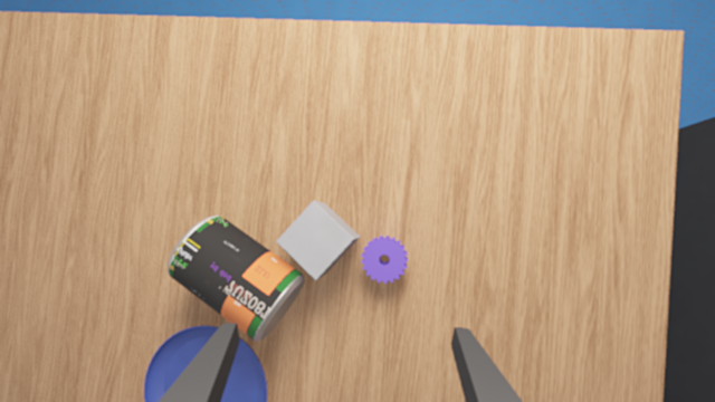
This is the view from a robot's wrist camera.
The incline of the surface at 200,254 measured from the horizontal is 14°.
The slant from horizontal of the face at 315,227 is 0°.
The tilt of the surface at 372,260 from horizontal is 1°.
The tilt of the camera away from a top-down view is 7°.
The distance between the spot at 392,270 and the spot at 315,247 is 0.079 metres.
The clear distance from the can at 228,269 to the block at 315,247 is 0.009 metres.
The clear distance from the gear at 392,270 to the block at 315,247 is 0.011 metres.
